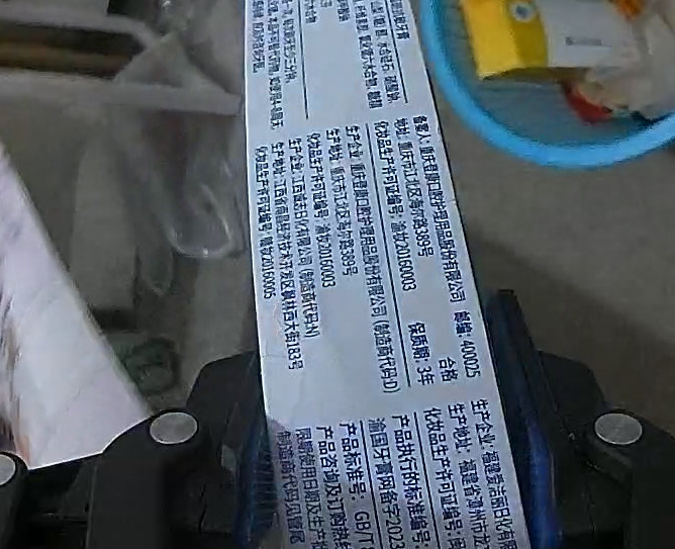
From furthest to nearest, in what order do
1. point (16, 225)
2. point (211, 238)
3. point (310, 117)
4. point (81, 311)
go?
point (211, 238) → point (16, 225) → point (81, 311) → point (310, 117)

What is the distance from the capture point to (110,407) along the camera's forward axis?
264 millimetres

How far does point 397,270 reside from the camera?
92 mm

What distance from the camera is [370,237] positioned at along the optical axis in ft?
0.309

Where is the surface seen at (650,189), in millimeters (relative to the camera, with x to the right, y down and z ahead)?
(266, -65, 480)

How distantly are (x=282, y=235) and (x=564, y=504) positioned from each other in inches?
2.22

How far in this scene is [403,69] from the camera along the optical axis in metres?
0.105

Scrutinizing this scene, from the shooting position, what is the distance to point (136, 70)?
1104mm

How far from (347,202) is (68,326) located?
261 millimetres

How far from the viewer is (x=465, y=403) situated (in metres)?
0.084

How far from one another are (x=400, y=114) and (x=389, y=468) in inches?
2.24

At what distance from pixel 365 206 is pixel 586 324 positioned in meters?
0.505

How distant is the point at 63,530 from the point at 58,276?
29.6 cm

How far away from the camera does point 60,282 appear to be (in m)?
0.333

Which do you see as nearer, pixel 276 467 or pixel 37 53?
pixel 276 467

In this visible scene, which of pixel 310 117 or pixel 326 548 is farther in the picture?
pixel 310 117

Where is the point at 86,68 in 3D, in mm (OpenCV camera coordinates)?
(-642, -488, 1413)

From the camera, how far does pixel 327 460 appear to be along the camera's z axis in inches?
3.32

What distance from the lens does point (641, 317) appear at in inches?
19.71

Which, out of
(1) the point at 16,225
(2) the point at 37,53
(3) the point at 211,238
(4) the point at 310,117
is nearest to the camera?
(4) the point at 310,117

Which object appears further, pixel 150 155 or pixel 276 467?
pixel 150 155

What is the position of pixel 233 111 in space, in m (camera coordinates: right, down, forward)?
(-0.175, -0.266, 1.003)

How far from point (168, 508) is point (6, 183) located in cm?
45.6
